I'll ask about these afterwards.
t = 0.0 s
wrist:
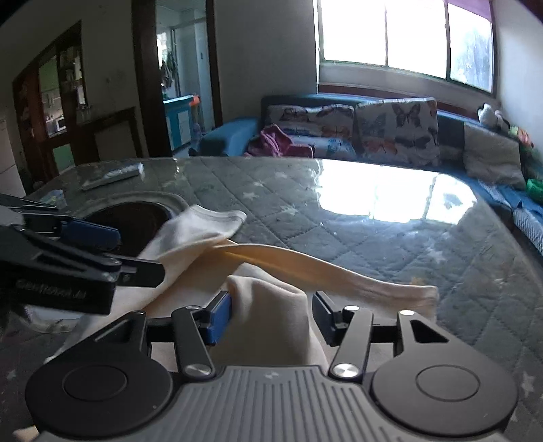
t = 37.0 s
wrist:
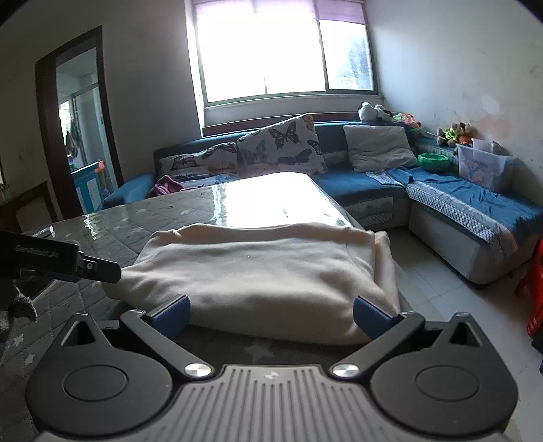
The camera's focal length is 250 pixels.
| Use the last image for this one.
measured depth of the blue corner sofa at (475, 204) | 100 cm |
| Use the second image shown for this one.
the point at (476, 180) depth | 122 cm |
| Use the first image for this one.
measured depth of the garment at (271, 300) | 14 cm |
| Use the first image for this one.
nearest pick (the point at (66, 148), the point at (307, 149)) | The point at (307, 149) |
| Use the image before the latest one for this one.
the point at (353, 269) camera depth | 23 cm |
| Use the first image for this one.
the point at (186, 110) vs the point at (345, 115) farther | The point at (186, 110) |
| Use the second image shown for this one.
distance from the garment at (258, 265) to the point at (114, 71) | 226 cm |
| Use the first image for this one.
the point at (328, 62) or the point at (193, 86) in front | The point at (328, 62) |
